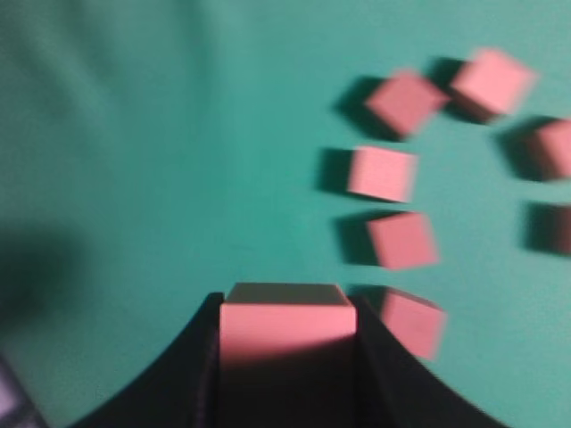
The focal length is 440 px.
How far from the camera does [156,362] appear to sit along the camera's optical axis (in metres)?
0.08

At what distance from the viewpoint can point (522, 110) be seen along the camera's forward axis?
0.27 m

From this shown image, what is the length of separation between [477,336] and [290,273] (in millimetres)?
122

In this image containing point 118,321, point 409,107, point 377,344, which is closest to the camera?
point 377,344

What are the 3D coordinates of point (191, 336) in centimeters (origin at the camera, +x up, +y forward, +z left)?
(-2.9, 9.3, 2.0)

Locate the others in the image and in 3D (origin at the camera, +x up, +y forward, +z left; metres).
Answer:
[383,174], at (0.014, 0.255, -0.056)

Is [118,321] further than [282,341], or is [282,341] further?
[118,321]

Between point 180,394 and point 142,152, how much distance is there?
0.26 m

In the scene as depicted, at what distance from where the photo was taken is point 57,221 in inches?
12.49

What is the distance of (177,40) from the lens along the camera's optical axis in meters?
0.31

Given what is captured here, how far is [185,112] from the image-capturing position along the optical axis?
0.31m

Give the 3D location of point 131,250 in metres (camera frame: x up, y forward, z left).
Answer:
(-0.036, 0.307, 0.109)

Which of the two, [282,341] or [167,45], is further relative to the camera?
[167,45]

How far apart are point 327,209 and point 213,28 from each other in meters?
0.15

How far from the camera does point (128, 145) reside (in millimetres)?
312

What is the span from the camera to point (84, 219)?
1.031 ft

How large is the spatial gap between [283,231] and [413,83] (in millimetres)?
123

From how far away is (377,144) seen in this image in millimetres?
285
